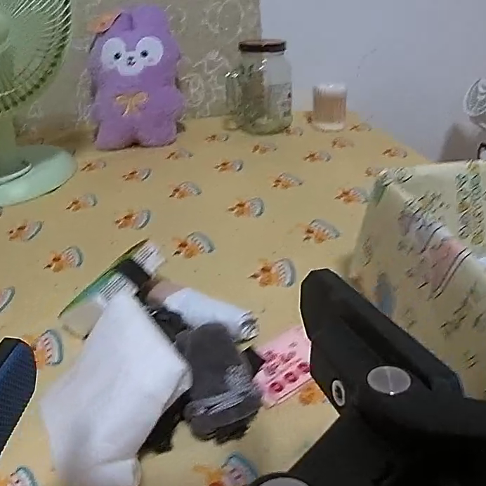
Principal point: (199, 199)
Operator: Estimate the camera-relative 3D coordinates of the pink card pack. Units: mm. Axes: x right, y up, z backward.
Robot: 48, -92, -250
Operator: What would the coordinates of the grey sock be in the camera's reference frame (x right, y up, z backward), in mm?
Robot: 8, -86, -205
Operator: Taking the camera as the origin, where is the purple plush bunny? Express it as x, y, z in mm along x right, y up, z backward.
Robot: -100, 172, -605
